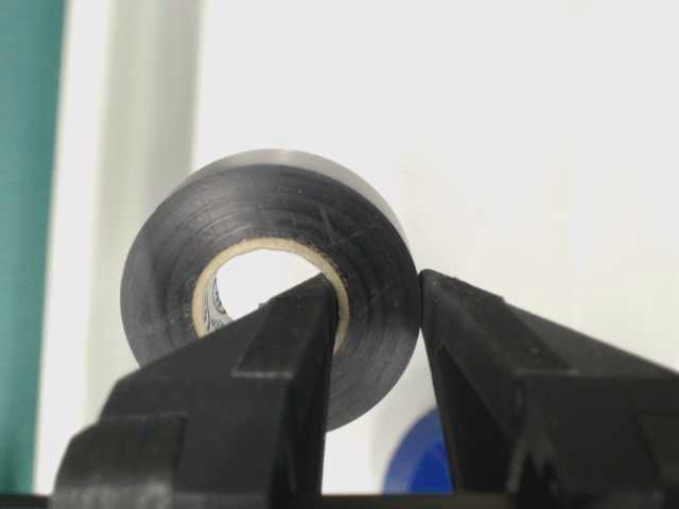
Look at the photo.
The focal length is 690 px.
Distance of the spot at (x=336, y=300) from the lens? Answer: 14.2cm.
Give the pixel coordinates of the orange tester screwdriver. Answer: Can't see any orange tester screwdriver.
